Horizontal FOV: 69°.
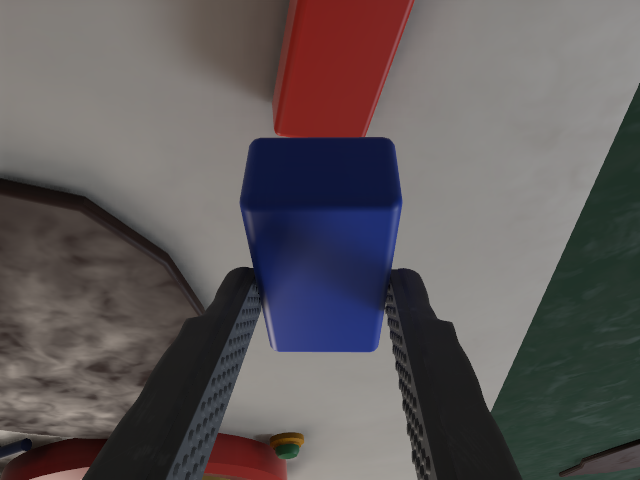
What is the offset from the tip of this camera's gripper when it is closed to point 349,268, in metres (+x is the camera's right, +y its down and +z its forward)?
(0.008, -0.009, -0.023)

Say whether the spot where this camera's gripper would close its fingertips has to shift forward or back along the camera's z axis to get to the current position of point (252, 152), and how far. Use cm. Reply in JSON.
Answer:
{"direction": "back", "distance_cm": 3.1}

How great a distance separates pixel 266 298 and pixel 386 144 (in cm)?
6.5

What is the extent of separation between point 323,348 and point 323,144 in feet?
0.285

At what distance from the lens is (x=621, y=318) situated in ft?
1.692

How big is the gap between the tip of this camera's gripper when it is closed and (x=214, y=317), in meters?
0.049

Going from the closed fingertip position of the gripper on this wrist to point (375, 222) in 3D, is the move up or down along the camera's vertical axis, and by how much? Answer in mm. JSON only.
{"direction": "up", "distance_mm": 23}

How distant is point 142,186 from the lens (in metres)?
0.299

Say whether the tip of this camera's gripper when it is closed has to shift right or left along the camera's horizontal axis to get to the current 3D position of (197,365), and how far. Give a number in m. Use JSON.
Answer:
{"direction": "left", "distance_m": 0.030}

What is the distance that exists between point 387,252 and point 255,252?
0.040 meters

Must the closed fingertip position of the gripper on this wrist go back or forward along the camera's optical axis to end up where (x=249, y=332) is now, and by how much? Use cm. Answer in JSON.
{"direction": "back", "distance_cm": 1.9}

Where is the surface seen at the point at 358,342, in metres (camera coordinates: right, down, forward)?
(0.015, 0.040, 0.182)

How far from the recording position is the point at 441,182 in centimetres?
32.4

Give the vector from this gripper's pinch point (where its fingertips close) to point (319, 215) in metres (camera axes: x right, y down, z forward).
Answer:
(-0.001, -0.024, -0.041)

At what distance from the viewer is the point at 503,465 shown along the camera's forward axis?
79 millimetres

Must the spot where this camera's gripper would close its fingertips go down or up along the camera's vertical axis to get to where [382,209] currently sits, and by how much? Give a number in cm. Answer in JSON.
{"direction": "up", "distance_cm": 2.6}

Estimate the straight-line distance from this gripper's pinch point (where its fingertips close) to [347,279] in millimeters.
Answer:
20

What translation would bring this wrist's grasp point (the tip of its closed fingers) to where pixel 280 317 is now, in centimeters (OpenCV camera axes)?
(-1.6, 1.0, 0.1)

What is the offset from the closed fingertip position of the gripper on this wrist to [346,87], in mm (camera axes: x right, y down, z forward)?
(12, -92, 59)

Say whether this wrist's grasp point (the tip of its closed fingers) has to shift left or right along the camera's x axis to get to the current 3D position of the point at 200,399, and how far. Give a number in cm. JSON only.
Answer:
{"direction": "left", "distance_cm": 2.6}
